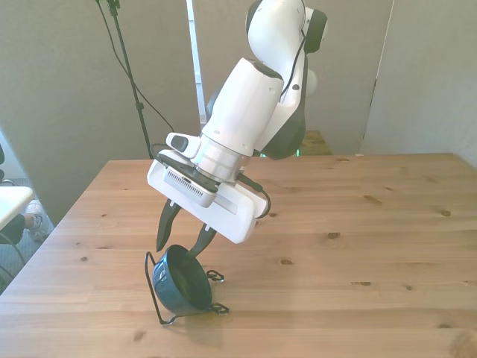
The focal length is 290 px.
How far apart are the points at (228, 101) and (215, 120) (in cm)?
3.4
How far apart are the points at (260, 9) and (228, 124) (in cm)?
32.4
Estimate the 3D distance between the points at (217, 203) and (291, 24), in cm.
39.7
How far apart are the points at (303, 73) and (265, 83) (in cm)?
21.5
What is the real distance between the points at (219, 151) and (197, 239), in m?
0.15
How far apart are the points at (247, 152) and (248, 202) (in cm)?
7.3
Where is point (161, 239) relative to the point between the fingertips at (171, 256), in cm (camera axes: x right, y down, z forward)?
-1.7, -2.9, 0.2
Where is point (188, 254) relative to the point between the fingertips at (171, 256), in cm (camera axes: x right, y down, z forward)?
3.5, -0.9, -2.6
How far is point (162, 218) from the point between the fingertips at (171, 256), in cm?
6.8
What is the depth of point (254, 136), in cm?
42.4
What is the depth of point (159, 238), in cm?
49.6
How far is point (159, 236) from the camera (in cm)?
49.6
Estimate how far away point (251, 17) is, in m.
0.60
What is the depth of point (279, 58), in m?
0.59
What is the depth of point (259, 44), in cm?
60.0
